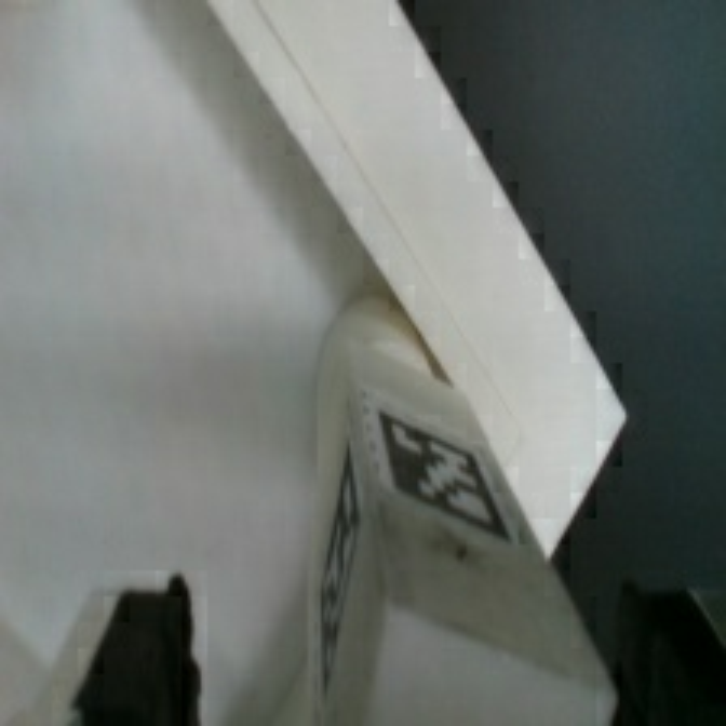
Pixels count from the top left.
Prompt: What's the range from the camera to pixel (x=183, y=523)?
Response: 15.6 cm

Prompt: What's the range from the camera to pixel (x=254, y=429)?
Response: 15.3 cm

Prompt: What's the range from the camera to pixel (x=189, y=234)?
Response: 14.2 cm

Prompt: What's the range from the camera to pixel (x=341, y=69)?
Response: 11.3 cm

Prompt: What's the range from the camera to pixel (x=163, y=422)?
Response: 15.0 cm

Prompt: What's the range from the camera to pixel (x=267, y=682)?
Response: 16.8 cm

